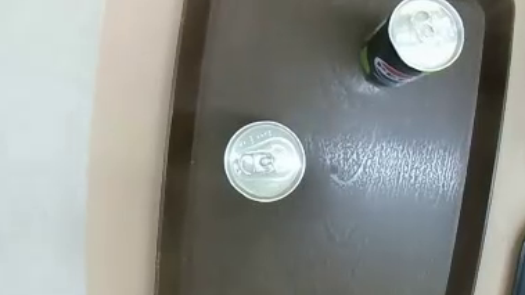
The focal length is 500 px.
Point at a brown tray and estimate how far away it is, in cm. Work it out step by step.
Pixel: (353, 269)
Opposite edges: (170, 142), (491, 183)
Size in pixels = √((491 - 170)² + (183 - 142)²) = 324 px
Physical size ≈ 28.6 cm
Depth = focal length · physical size / size in pixels = 500 · 28.6 / 324 = 44.1 cm
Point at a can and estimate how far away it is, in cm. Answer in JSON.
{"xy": [419, 40], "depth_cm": 31.3}
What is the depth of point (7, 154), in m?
0.552
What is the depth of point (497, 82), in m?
0.424
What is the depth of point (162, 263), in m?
0.432
